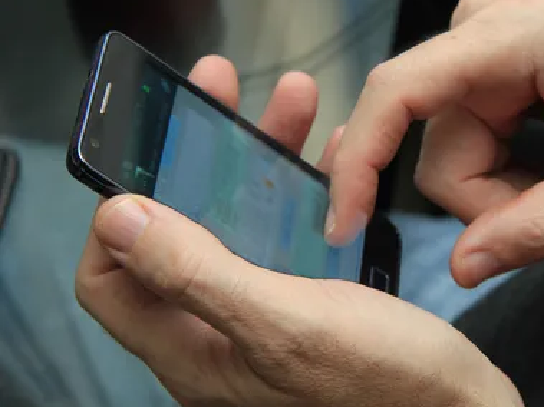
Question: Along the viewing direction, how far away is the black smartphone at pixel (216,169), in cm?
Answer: 41.5 centimetres

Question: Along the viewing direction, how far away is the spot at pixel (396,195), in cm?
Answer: 61.3 centimetres

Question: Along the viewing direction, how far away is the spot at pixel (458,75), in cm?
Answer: 40.8 centimetres

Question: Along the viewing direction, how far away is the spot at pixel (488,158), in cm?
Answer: 44.4 centimetres

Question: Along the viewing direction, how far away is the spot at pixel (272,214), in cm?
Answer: 43.3 centimetres

